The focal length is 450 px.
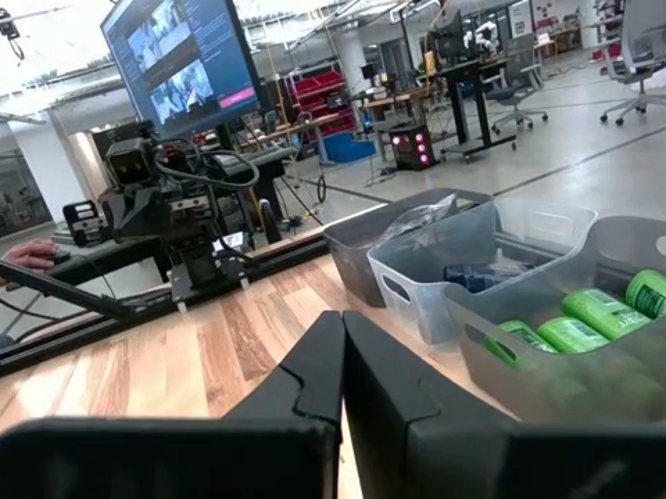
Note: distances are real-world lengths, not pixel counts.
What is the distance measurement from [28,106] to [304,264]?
16.061ft

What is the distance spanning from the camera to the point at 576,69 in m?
5.85

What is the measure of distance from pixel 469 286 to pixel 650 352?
206 millimetres

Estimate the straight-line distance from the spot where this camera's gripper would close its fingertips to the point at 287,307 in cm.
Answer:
52.7

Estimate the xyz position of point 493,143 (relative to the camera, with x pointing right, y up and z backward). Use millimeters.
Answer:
(1558, 1039, -4524)

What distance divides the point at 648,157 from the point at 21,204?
5587 mm

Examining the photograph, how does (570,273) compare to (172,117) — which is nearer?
(570,273)

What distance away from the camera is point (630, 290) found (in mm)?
402

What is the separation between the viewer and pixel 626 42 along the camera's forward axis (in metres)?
4.09

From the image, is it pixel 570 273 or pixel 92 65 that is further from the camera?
pixel 92 65

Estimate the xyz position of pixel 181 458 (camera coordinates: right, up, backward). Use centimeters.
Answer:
(-1.2, -1.6, -3.4)

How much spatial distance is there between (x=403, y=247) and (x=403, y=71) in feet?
16.03

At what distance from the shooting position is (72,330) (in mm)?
717

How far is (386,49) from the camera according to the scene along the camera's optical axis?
16.006 ft

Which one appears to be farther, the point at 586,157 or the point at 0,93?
the point at 0,93

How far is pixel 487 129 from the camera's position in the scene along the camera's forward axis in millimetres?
4563

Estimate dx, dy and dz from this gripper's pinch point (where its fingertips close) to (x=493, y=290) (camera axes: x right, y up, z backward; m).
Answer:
(0.137, -0.017, -0.292)

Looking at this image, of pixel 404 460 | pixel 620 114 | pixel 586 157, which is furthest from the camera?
pixel 620 114

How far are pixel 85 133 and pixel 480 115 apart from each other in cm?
399.4

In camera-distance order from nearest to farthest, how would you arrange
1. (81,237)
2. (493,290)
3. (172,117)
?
(493,290)
(81,237)
(172,117)

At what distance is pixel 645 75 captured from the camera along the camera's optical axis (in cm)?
415.6

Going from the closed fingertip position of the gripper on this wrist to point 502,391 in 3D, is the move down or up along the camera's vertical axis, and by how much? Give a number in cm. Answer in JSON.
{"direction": "down", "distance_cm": 8.7}

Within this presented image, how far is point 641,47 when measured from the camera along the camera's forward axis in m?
4.10

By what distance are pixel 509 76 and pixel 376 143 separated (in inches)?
61.85

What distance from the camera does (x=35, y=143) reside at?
4.30 metres

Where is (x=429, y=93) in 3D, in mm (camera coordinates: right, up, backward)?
(954, 1564, -4585)

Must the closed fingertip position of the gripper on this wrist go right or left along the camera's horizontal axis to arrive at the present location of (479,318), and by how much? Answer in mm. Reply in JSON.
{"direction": "right", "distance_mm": 103}
